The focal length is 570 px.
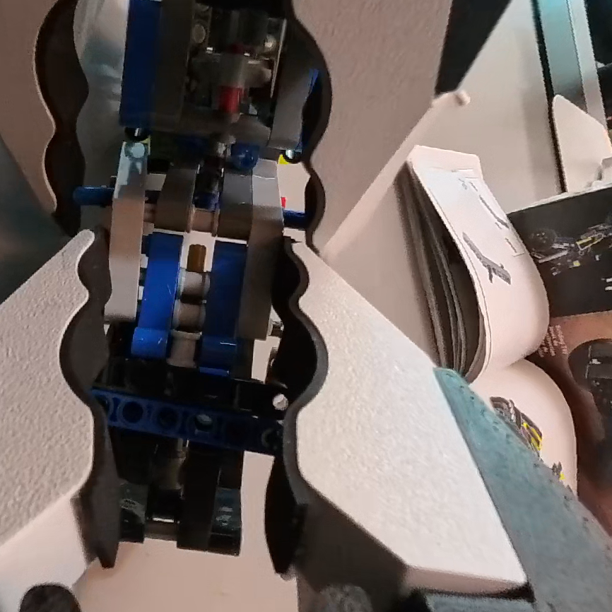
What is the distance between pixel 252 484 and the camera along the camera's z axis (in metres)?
0.204

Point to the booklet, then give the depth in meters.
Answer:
(463, 272), 0.322 meters

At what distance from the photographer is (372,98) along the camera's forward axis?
0.107 m

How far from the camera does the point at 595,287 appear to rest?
37.3cm

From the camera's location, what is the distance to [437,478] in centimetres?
7.8

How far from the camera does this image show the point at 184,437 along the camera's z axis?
5.01 inches

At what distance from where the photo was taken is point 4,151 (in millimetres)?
147

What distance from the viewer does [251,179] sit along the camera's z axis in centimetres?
15.3

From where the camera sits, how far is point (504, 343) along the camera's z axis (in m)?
0.333

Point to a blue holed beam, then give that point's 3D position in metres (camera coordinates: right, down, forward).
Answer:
[188,408], at (-0.028, 0.023, 0.127)

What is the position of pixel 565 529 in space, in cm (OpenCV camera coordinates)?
(2.9, 2.6, 7.6)
